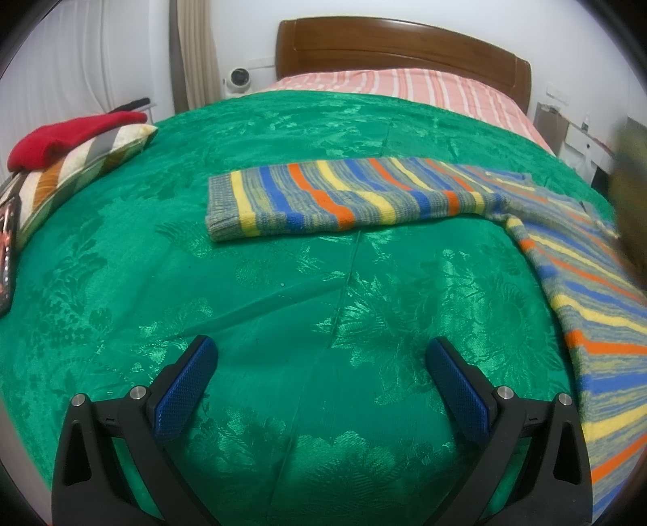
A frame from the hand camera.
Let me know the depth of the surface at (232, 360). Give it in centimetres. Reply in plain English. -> Relative to the camera, the surface at (232, 360) sits at a depth of 9.8 centimetres.
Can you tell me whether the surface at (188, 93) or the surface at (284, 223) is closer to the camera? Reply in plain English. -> Of the surface at (284, 223) and the surface at (188, 93), the one nearer the lens is the surface at (284, 223).
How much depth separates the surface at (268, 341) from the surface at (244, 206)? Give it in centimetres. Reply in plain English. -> In this image, the surface at (244, 206) is behind the surface at (268, 341) by roughly 6.1 centimetres.
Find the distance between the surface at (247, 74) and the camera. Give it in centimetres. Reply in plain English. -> The estimated depth of the surface at (247, 74) from the camera is 165.6 centimetres.
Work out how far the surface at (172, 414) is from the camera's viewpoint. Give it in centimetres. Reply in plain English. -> Relative to the camera, the surface at (172, 414) sits at a depth of 6.1 centimetres.
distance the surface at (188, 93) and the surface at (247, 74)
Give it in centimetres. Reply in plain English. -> The segment joining the surface at (188, 93) and the surface at (247, 74) has a length of 57.5 centimetres.
